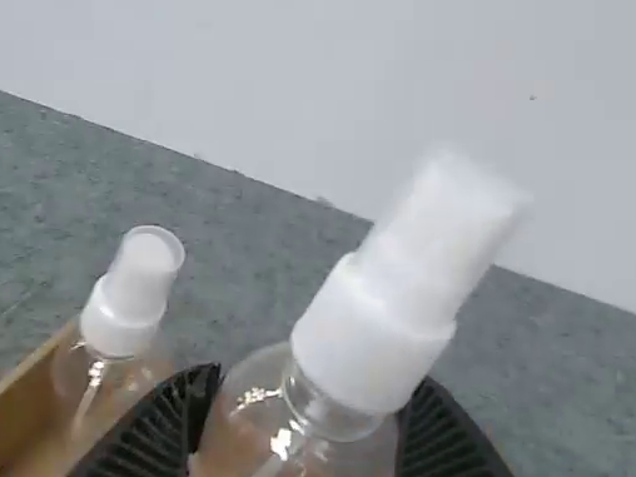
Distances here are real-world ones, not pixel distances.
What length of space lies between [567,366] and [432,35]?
0.906 feet

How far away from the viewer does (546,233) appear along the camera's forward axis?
1.691ft

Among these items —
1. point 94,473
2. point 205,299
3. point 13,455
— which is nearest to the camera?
point 94,473

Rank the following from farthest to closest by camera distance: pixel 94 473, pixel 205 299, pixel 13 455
pixel 205 299 → pixel 13 455 → pixel 94 473

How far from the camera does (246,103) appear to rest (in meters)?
0.491

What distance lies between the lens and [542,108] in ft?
1.445

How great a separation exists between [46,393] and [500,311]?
348 millimetres

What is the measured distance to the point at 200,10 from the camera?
0.447 m

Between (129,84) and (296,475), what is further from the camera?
(129,84)

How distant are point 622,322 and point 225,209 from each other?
35.9 centimetres

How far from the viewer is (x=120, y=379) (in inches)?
8.96

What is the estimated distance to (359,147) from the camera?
1.627 ft

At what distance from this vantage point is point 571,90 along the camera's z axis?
0.429 m

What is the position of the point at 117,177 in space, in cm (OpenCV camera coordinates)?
(-16.7, -5.1, 47.6)

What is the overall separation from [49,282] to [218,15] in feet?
0.774

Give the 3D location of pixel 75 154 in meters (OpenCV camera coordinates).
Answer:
(-0.203, -0.070, 0.482)

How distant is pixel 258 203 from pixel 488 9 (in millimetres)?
236

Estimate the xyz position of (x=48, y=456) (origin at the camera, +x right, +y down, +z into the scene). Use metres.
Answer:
(-0.137, 0.110, 0.285)

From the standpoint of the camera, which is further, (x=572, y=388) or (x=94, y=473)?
(x=572, y=388)

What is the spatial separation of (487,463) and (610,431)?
0.378 m

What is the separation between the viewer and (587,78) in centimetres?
42.0

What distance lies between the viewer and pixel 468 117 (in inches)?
18.03
